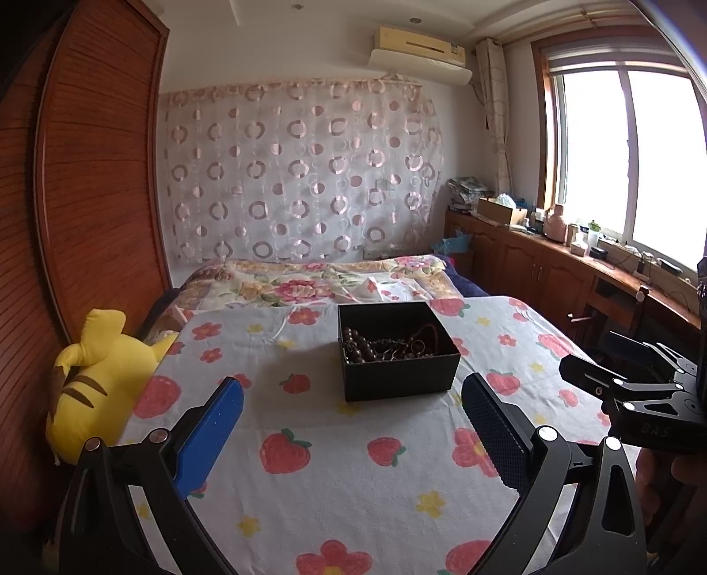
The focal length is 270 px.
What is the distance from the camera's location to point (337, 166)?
192.8 centimetres

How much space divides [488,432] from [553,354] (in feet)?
1.293

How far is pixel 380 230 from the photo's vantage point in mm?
2213

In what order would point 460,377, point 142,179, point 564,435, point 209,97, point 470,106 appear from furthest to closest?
1. point 470,106
2. point 209,97
3. point 142,179
4. point 460,377
5. point 564,435

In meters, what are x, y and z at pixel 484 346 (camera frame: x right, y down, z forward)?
(0.203, 0.071, 0.382)

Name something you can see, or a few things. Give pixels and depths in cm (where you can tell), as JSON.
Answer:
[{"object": "yellow plush toy", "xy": [100, 385]}, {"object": "black box", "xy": [396, 350], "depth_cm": 35.7}]

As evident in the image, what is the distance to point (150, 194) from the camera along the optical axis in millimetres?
904

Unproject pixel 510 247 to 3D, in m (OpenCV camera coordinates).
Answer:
(1.037, -0.354, 1.556)

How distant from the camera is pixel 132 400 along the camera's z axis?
0.427 meters

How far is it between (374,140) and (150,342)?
2003mm

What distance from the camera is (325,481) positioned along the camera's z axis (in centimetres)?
19.9

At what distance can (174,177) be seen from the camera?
1.645 meters

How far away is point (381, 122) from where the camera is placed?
1818 millimetres

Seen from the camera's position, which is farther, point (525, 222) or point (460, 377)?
point (525, 222)

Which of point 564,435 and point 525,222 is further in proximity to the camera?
point 525,222

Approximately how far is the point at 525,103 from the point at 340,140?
157.0cm

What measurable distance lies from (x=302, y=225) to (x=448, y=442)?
2047 mm

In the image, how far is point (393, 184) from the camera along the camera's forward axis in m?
2.057
